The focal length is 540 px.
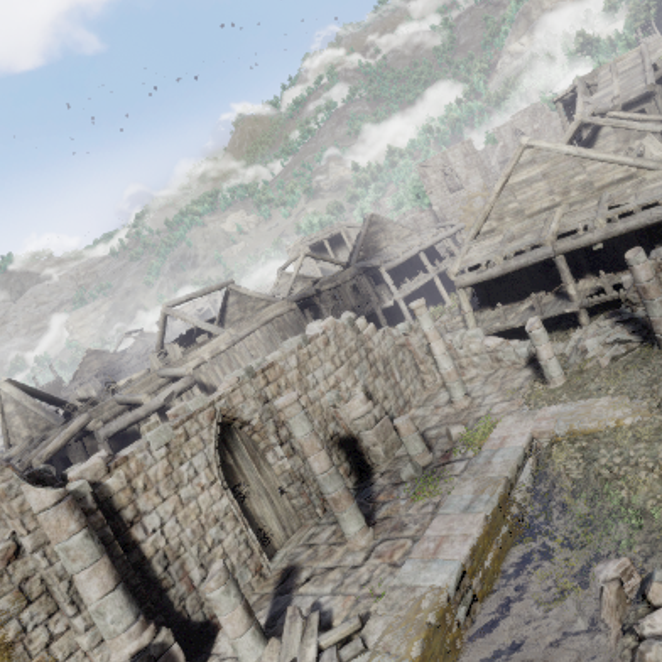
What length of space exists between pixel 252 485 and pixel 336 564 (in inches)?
127

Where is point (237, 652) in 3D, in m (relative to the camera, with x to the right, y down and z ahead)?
(-1.68, 5.92, 10.83)

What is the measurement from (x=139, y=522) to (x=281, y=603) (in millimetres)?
3657

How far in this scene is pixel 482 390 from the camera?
63.1 feet

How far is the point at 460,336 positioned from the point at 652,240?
30.7ft

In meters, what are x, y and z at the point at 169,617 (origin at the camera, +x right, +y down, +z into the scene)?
(-3.38, 6.06, 12.53)

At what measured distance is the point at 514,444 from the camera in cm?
1372

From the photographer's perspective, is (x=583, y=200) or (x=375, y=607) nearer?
(x=375, y=607)

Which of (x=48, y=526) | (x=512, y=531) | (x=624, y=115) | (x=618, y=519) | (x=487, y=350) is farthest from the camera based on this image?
(x=624, y=115)

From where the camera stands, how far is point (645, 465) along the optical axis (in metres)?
10.8

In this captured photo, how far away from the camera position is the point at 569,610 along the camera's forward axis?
29.5 ft

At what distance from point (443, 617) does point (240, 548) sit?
5985 millimetres

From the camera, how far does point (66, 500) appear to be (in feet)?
36.2

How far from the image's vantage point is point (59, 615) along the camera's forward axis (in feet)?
36.3

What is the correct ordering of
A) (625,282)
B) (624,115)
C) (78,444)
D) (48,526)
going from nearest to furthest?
(48,526) → (625,282) → (78,444) → (624,115)

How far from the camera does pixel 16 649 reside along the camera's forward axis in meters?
10.5

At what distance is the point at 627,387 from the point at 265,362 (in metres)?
10.1

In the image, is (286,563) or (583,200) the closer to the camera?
(286,563)

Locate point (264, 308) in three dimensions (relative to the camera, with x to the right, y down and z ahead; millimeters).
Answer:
(-4143, -1587, 35114)

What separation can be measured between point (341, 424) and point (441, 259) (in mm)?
29622

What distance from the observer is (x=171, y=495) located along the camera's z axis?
13.1 metres

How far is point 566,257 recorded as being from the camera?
21.3m

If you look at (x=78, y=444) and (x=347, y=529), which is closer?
(x=347, y=529)
